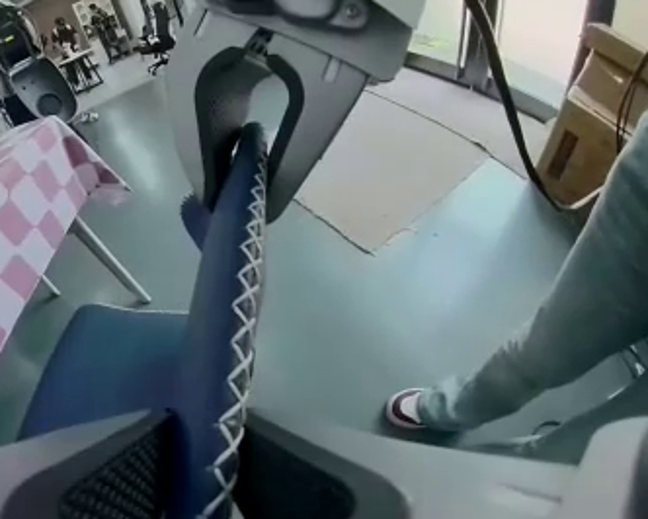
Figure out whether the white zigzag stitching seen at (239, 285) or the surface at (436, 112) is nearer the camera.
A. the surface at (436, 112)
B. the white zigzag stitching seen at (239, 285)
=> B
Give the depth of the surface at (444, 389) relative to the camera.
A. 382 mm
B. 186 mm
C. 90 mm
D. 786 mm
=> D
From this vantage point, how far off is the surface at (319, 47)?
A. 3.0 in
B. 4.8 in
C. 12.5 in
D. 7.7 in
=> B
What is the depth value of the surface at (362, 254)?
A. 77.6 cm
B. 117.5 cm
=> B
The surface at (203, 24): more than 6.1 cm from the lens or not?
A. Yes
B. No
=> A
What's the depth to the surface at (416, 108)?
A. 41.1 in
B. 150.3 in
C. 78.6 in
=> C
